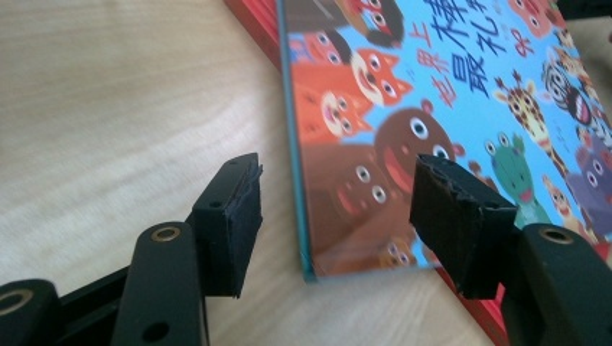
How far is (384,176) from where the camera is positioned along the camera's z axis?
0.125 meters

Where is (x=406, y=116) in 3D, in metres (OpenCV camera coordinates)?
(0.047, -0.027, 0.146)

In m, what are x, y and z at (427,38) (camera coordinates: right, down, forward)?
(0.068, -0.075, 0.174)

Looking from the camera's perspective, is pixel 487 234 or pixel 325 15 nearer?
pixel 487 234

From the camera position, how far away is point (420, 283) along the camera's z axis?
0.142 m

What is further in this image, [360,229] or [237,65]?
[237,65]

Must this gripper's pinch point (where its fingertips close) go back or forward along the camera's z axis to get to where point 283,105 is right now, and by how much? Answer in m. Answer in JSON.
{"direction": "forward", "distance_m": 0.028}

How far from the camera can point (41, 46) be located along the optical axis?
10.8cm

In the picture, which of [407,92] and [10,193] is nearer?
[10,193]

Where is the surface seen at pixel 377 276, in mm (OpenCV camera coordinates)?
(31, 44, 134)

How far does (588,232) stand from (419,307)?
0.124 meters

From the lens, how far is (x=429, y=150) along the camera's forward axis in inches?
5.70

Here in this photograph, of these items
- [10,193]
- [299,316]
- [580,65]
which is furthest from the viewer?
[580,65]

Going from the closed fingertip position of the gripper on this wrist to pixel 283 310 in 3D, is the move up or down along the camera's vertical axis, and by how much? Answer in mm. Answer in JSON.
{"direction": "down", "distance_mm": 43}

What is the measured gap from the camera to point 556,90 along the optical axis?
216 millimetres

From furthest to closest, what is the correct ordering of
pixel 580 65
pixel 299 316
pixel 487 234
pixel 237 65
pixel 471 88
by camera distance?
pixel 580 65 → pixel 471 88 → pixel 237 65 → pixel 299 316 → pixel 487 234

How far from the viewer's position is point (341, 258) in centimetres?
11.9

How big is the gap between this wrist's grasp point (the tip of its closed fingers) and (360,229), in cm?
1.8

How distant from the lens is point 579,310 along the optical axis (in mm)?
47

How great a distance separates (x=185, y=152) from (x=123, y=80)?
0.035 meters

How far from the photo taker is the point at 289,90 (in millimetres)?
134

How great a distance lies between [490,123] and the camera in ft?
0.568

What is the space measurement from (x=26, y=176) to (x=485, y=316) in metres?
0.187

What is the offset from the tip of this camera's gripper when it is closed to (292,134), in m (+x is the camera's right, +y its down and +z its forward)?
(-0.015, -0.023, 0.017)

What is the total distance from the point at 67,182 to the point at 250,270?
66 millimetres

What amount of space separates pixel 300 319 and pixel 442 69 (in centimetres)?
14.5

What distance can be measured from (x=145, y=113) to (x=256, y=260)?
2.68 inches
